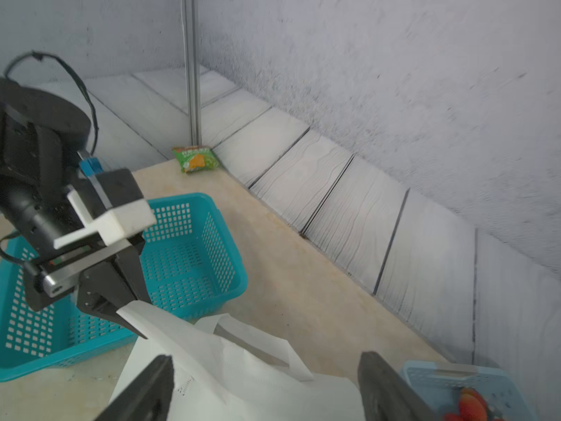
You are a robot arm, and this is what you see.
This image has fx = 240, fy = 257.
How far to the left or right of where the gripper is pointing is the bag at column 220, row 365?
Left by 1.5 in.
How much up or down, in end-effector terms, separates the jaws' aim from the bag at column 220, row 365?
Down by 4.3 in.
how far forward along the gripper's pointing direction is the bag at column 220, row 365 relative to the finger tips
2.8 in.
